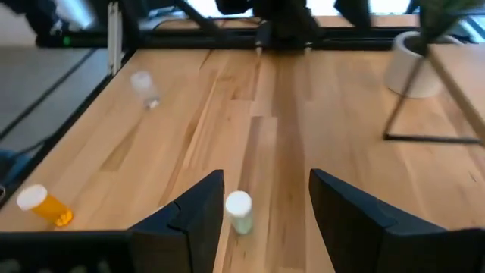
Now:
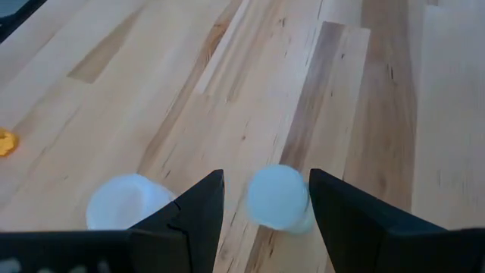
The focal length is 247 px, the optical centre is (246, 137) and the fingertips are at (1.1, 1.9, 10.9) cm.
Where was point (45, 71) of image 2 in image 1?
[83, 169]
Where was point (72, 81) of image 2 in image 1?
[103, 173]
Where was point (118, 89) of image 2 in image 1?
[135, 173]
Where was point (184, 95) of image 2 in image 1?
[176, 170]
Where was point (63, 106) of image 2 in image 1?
[100, 189]
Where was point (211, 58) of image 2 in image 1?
[189, 146]
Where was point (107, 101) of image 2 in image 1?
[129, 181]
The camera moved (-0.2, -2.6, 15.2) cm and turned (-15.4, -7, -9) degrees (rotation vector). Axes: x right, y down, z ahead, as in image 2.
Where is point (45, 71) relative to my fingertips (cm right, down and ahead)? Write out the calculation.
In image 1: (83, 169)
Lens distortion: small
With the camera's turn undone = (83, 169) rotated by (15.4, 7, 9) degrees = (124, 80)
Shift in x = 124 - 45 = 79 px
Pixels from centre = 124 - 246 = -122 px
Depth = (focal length * move right - pixels from centre * move ahead) / shift = (247 * (-0.2) - (-122) * 15.2) / 79 = (-49.4 - (-1854.4)) / 79 = 1805 / 79 = 22.8 cm
Right of the camera ~ -18.8 cm
Down from the camera ~ -6.2 cm
Offset = (right, down, depth) - fingertips = (-18.8, -6.2, 22.8) - (1.1, 1.9, 10.9) = (-19.9, -8.1, 11.9) cm
Between the fingers? no
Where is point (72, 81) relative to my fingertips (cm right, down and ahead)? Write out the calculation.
In image 1: (103, 173)
Lens distortion: small
With the camera's turn undone = (103, 173) rotated by (15.4, 7, 9) degrees = (141, 87)
Shift in x = 141 - 72 = 69 px
Pixels from centre = 141 - 246 = -105 px
Depth = (focal length * move right - pixels from centre * move ahead) / shift = (247 * (-0.2) - (-105) * 15.2) / 69 = (-49.4 - (-1596)) / 69 = 1546.6 / 69 = 22.4 cm
Right of the camera ~ -16.0 cm
Down from the camera ~ -5.2 cm
Offset = (right, down, depth) - fingertips = (-16.0, -5.2, 22.4) - (1.1, 1.9, 10.9) = (-17.1, -7.1, 11.5) cm
Between the fingers? no
